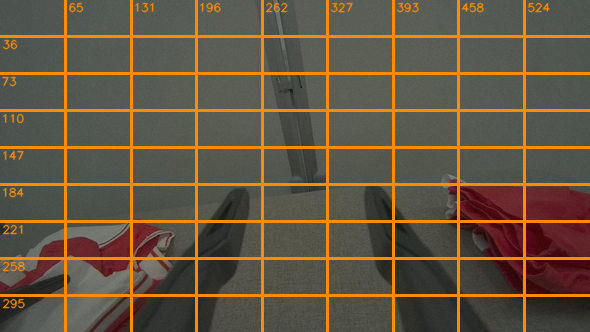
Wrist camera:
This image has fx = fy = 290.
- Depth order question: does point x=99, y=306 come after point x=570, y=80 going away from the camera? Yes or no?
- no
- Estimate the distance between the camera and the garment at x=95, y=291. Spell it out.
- two hundred fifty-five millimetres
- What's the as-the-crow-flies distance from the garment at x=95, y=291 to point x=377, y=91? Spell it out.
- six hundred forty-seven millimetres
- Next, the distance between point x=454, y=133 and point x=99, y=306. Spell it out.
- seven hundred eighty-one millimetres
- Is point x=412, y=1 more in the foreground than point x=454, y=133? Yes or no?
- yes
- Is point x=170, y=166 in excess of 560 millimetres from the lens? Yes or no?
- yes
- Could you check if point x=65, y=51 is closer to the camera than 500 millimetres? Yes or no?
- no
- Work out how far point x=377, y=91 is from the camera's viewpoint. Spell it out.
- six hundred ninety-four millimetres
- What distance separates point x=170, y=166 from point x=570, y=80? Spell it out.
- one thousand twenty-one millimetres
